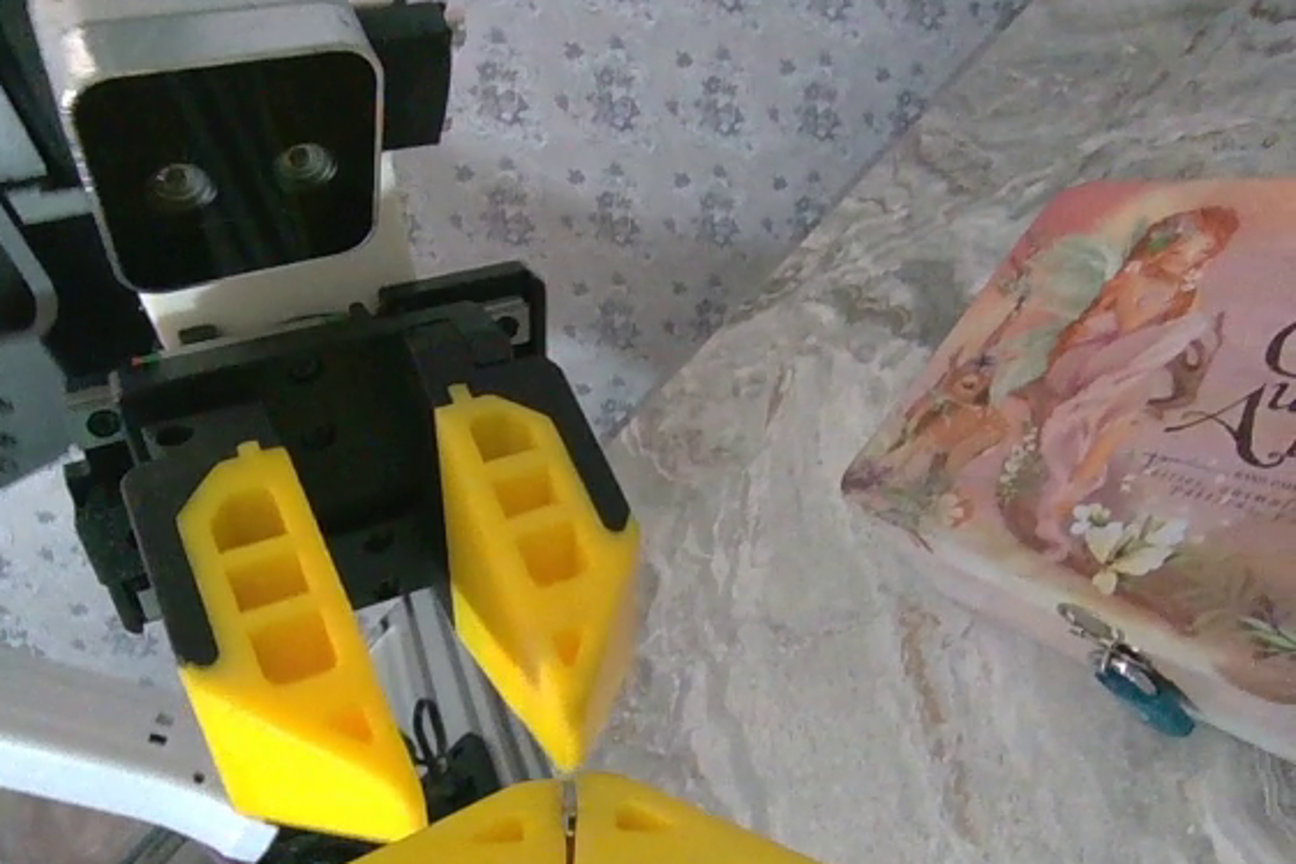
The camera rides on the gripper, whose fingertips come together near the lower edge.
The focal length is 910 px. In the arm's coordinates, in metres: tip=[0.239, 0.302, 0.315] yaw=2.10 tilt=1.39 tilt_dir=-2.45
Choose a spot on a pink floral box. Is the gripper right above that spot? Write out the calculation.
Pink floral box: pixel (1112, 393)
Going straight down, the gripper lands: below the image
Error right in the image ≈ 0.088 m
Error up in the image ≈ 0.221 m
Image right, in the arm's axes = (cos(yaw), sin(yaw)) = (cos(2.10), sin(2.10)) = (-0.505, 0.863)
Image up, in the arm's axes = (-sin(yaw), cos(yaw)) = (-0.863, -0.505)
Move = error right × image right + error up × image up = 0.088 × (-0.505, 0.863) + 0.221 × (-0.863, -0.505) = (-0.235, -0.036) m
Target = tip + move = (0.239, 0.302) + (-0.235, -0.036) = (0.004, 0.266) m
Length of the move = √((-0.235)² + (-0.036)²) = 0.238 m
Lined up (within 0.02 m)? 0.238 ≥ 0.02, so no
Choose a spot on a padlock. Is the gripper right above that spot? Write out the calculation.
Padlock: pixel (1151, 703)
Going straight down, the gripper lands: below the image
Error right in the image ≈ 0.042 m
Error up in the image ≈ 0.140 m
Image right, in the arm's axes = (cos(yaw), sin(yaw)) = (cos(2.10), sin(2.10)) = (-0.505, 0.863)
Image up, in the arm's axes = (-sin(yaw), cos(yaw)) = (-0.863, -0.505)
Move = error right × image right + error up × image up = 0.042 × (-0.505, 0.863) + 0.140 × (-0.863, -0.505) = (-0.142, -0.034) m
Target = tip + move = (0.239, 0.302) + (-0.142, -0.034) = (0.097, 0.268) m
Length of the move = √((-0.142)² + (-0.034)²) = 0.146 m
Lined up (within 0.02 m)? 0.146 ≥ 0.02, so no
